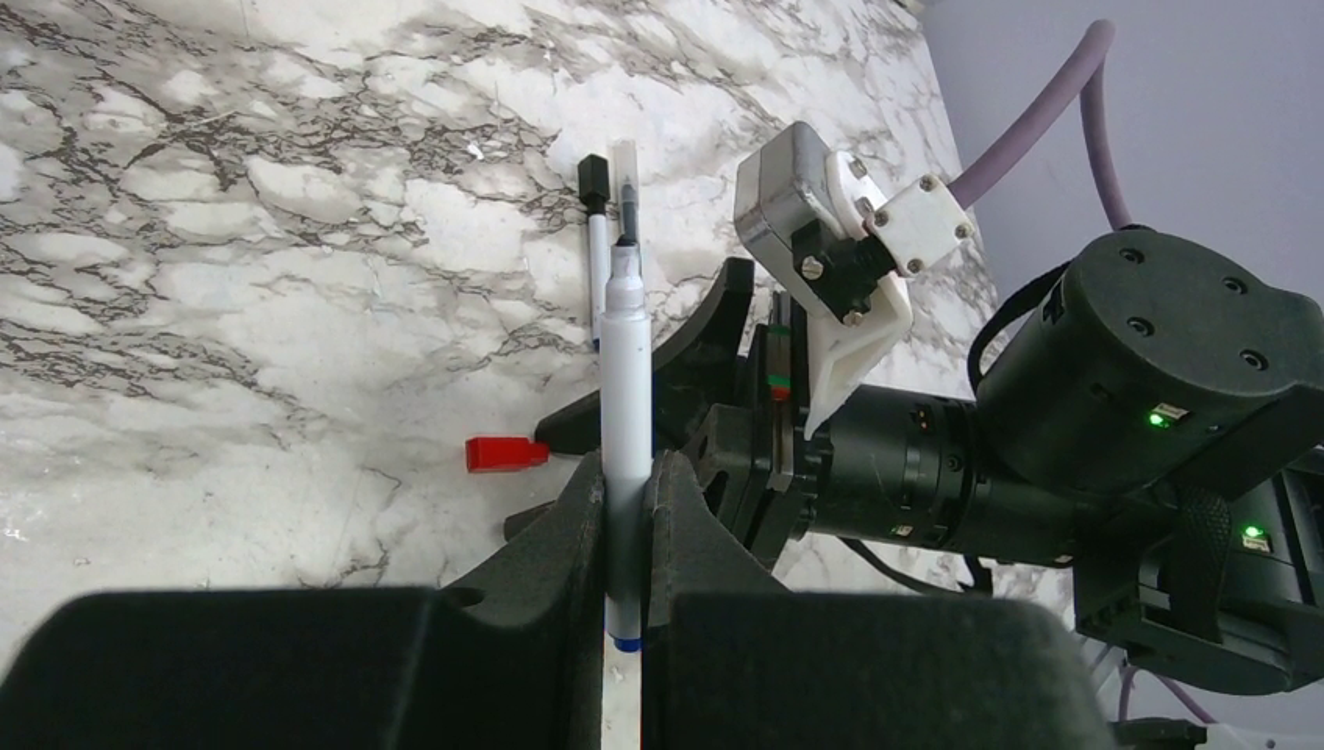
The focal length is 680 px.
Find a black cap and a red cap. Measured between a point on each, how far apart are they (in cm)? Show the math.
Black cap: pixel (595, 180), depth ≈ 34.9 cm
Red cap: pixel (494, 453), depth ≈ 27.7 cm
Offset in the image plane ≈ 13.8 cm
Depth offset = 34.9 − 27.7 = 7.2 cm
Distance = √(offset in the image plane² + depth offset²) = √(13.8² + 7.2²) = 15.6 cm
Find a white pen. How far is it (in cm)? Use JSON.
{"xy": [626, 336], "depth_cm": 11.1}
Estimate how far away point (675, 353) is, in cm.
25.4
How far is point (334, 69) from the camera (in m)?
0.277
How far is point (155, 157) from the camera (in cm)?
22.5
